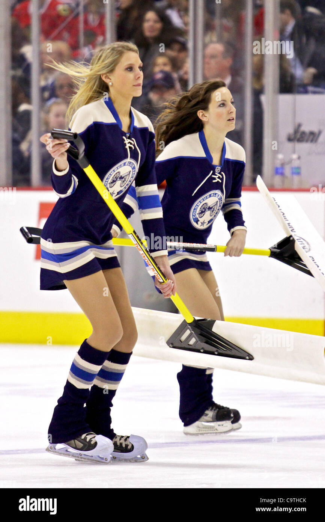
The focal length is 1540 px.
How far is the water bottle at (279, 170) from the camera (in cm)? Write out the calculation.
Endpoints: (280, 153), (278, 188)
Actual size ≈ 25.3 cm
Size in pixels = √((280 − 278)² + (188 − 153)²) = 35 px
Depth = focal length × actual size ÷ size in pixels = 1540 × 25.3 ÷ 35 = 1113.2 cm
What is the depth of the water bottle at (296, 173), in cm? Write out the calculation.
Endpoints: (295, 153), (296, 188)
Actual size ≈ 25.5 cm
Size in pixels = √((296 − 295)² + (188 − 153)²) = 35 px
Depth = focal length × actual size ÷ size in pixels = 1540 × 25.5 ÷ 35 = 1122.0 cm
